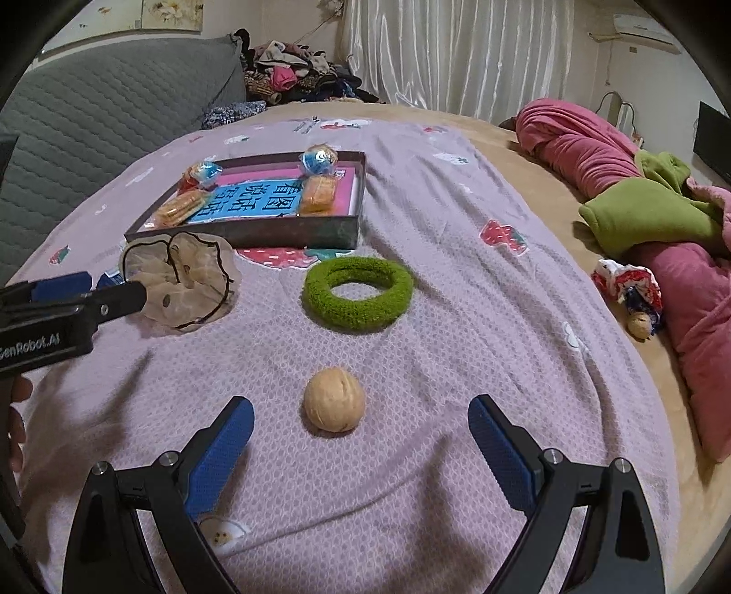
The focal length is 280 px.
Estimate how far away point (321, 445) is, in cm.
13.7
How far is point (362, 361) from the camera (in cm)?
17.2
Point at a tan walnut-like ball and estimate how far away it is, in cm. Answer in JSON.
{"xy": [333, 392], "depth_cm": 13.9}
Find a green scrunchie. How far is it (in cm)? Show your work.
Location: (377, 312)
Endpoints: (303, 290), (411, 296)
Apparent span = sqrt((411 - 303)^2 + (296 - 290)^2) = 108 px
Physical span: about 7.6 cm
Distance from the camera = focal length * physical span / apparent span = 280 * 7.6 / 108 = 19.7 cm
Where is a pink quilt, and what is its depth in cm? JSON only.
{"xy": [557, 137], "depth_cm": 51.8}
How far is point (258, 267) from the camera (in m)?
0.241
